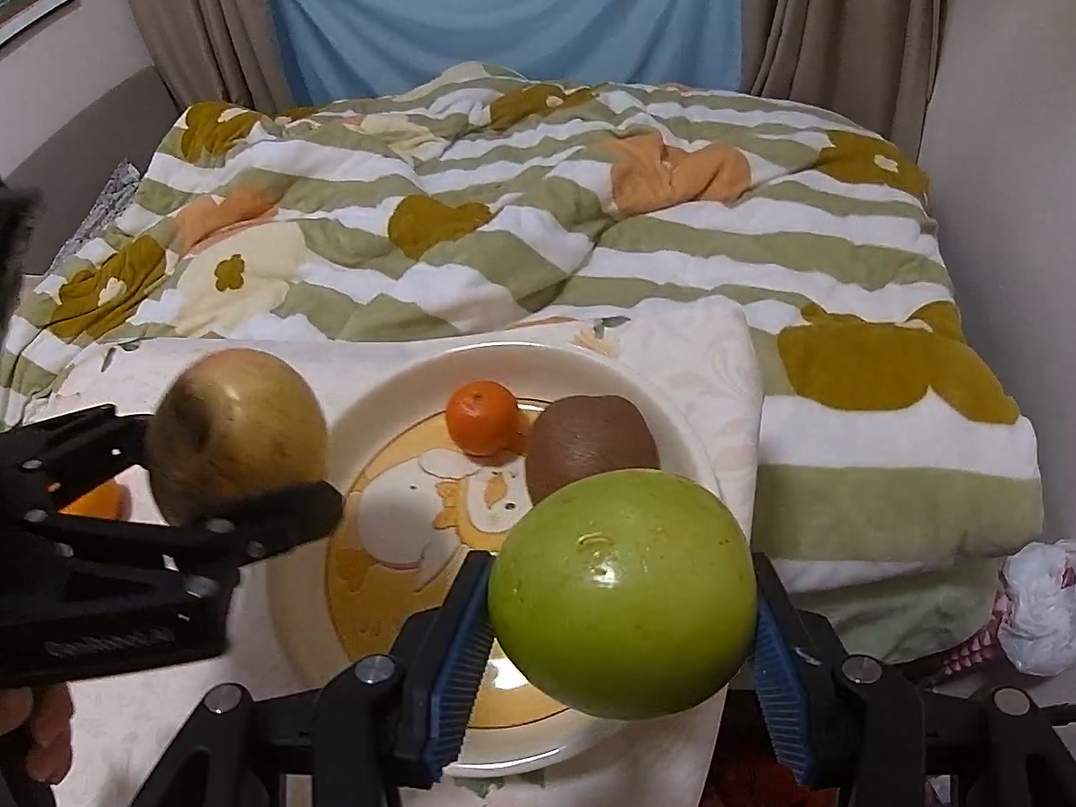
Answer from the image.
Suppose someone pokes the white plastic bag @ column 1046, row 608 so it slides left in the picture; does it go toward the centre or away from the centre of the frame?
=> Toward the centre
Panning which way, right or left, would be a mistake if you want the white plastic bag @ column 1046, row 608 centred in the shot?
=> Left
